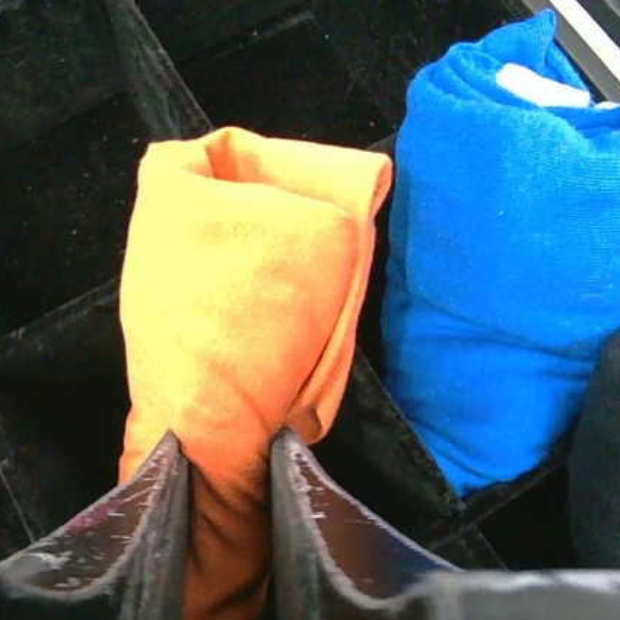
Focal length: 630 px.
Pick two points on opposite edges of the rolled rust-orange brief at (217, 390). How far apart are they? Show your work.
Real size ~ 4.5 cm
Edges: (127, 374), (335, 411)
Apparent size = sqrt((335 - 127)**2 + (411 - 374)**2) = 211 px
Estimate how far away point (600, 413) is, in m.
0.116
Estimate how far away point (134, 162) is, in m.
0.206
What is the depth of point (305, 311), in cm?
12.1
